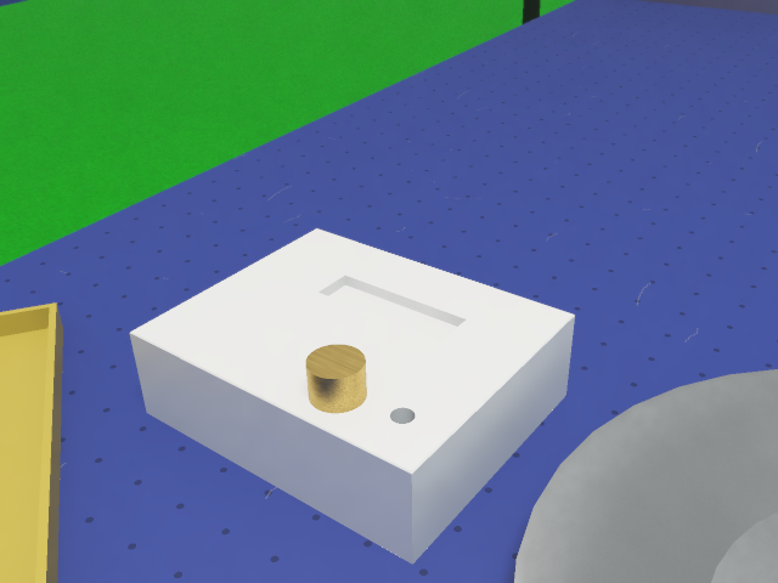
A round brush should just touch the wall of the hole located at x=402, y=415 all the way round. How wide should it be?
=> 8mm
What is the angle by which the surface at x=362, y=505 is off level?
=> 90°
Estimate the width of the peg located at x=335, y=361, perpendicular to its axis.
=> 20mm
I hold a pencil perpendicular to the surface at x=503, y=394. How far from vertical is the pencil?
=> 89°
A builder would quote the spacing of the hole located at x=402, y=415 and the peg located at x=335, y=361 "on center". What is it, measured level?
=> 24mm
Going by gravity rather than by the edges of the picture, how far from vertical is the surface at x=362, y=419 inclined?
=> 90°
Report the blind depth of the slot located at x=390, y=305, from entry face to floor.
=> 5mm
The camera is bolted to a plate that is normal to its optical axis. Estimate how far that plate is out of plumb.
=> 31°
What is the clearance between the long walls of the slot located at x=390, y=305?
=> 17mm
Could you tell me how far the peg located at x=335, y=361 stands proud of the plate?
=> 14mm
